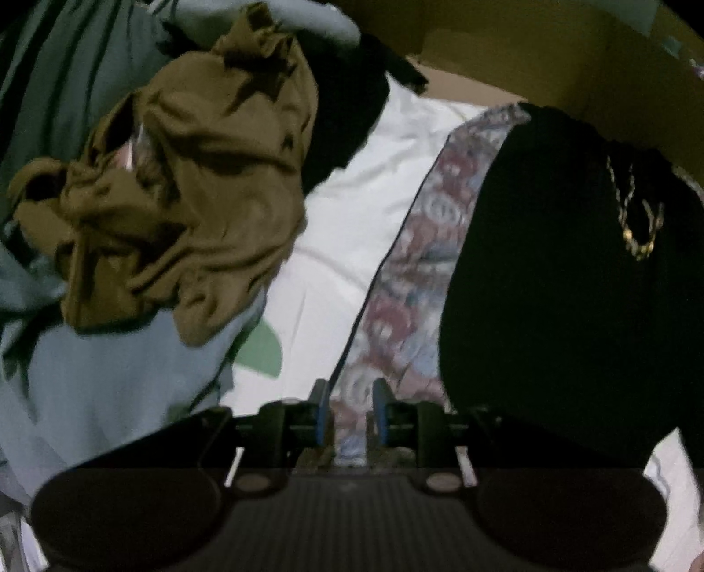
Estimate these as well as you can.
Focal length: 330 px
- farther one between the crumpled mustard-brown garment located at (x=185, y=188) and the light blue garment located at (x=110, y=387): crumpled mustard-brown garment
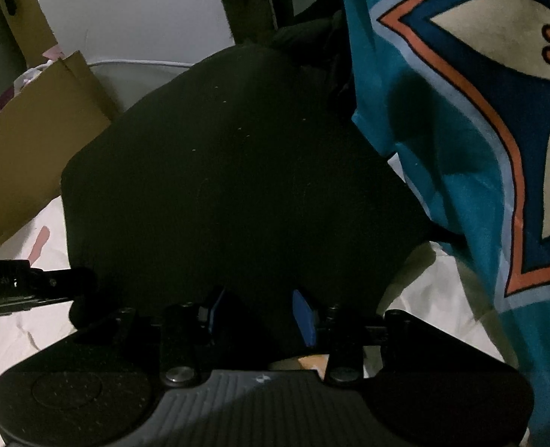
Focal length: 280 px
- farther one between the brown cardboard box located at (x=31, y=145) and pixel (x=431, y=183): brown cardboard box located at (x=31, y=145)
